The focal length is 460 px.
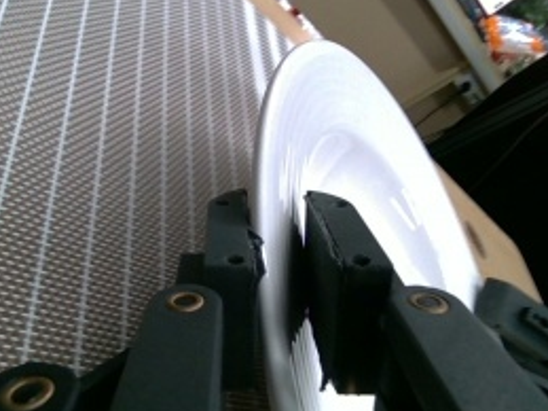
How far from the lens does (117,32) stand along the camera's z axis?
175mm

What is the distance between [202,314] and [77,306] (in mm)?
61

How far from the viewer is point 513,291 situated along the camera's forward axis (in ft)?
0.777

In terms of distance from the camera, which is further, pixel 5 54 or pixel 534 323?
pixel 534 323

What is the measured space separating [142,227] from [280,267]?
0.213 feet

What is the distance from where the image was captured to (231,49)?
0.249 m

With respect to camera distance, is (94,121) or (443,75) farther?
(443,75)

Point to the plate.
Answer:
(339,132)

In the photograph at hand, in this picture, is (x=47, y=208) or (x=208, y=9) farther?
(x=208, y=9)

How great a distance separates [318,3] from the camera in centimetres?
175.0

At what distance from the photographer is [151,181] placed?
6.08 inches

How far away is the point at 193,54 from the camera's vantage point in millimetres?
214

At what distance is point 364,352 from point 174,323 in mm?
34

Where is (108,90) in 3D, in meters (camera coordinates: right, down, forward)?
(-0.058, -0.041, 0.157)

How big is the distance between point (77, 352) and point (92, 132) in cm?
6.9

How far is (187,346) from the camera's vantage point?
2.36 inches

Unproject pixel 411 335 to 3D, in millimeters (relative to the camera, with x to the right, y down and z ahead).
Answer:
(18, 18, 63)

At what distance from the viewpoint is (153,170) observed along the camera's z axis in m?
0.157
